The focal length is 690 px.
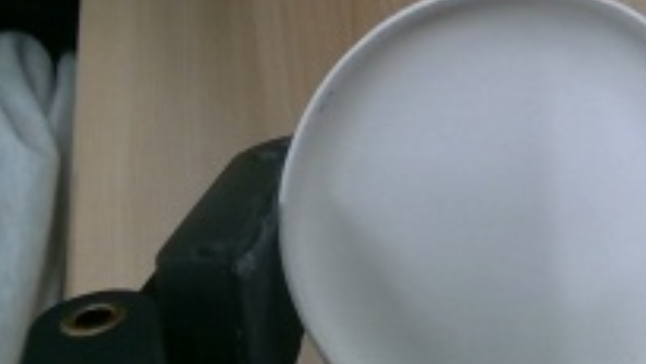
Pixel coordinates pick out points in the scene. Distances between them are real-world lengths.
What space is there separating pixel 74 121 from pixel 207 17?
0.244 ft

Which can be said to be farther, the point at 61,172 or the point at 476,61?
the point at 61,172

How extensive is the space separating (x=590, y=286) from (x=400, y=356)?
2.4 centimetres

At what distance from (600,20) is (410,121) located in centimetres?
2.5

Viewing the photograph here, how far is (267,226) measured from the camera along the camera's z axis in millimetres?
80

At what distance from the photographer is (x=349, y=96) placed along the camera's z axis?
8.3 cm

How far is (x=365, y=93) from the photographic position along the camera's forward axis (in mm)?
83

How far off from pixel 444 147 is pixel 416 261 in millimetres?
14

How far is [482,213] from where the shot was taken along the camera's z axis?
3.14 inches

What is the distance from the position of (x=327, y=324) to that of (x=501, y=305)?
0.020 metres

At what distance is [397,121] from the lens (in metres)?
0.082

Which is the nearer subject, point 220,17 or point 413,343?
point 413,343

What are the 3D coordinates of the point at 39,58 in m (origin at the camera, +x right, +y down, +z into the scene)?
(-0.133, -0.060, 0.356)

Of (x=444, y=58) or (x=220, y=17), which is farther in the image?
(x=220, y=17)

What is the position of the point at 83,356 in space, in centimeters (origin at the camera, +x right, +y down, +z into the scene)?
(-2.1, 1.6, 6.8)

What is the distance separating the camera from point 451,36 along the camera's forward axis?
3.14 inches

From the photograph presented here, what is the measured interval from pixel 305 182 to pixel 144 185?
0.659ft

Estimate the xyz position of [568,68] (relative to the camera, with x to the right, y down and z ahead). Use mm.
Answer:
(29, -13, 77)

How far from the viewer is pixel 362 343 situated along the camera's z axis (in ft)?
0.267

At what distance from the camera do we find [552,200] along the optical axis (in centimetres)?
7.8

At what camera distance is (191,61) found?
295 millimetres
